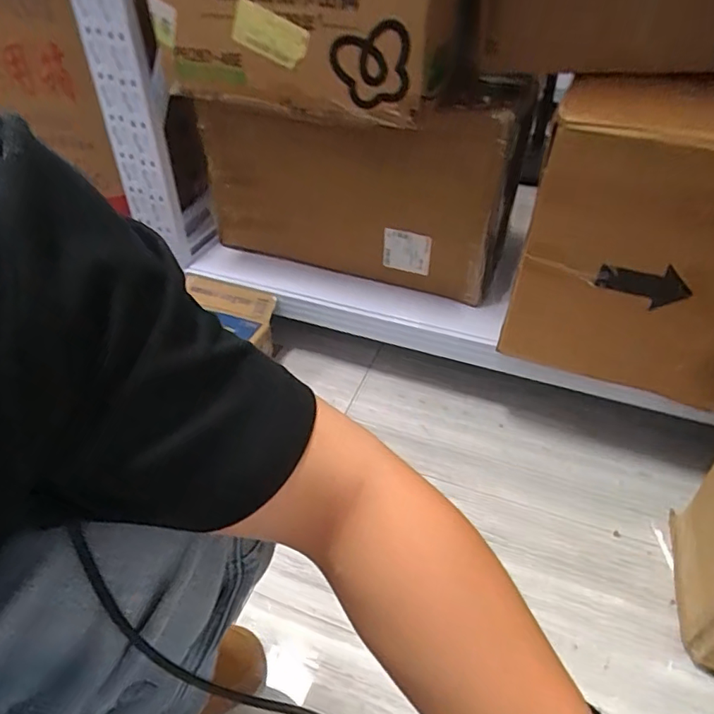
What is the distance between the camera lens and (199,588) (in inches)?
12.31

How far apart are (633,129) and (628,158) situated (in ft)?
0.240

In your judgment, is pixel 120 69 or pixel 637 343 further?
pixel 120 69

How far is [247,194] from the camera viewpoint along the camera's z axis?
939 millimetres

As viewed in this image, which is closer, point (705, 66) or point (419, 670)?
point (419, 670)

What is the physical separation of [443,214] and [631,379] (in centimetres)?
37.6

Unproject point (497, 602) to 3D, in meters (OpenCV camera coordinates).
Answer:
(0.065, 0.115, 0.244)

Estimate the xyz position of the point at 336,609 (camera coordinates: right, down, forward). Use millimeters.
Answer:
(-25, 309, 637)

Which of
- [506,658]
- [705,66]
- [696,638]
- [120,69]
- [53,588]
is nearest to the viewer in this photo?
[506,658]

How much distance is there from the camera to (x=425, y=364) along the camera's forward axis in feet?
3.225

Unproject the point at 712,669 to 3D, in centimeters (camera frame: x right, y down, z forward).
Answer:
(39.9, 35.0, 58.4)

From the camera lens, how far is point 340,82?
25.36 inches

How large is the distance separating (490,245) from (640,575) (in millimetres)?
518

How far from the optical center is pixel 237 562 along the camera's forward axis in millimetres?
324

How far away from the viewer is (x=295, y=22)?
63.0cm

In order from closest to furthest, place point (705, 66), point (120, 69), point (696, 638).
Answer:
point (696, 638) → point (705, 66) → point (120, 69)

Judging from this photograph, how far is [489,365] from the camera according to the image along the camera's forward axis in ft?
2.747

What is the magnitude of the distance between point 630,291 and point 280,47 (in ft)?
1.747

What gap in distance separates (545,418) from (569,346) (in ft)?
0.631

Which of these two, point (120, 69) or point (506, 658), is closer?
point (506, 658)

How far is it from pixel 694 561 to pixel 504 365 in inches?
13.71

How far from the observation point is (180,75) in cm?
73.6

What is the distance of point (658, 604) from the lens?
65.3 centimetres
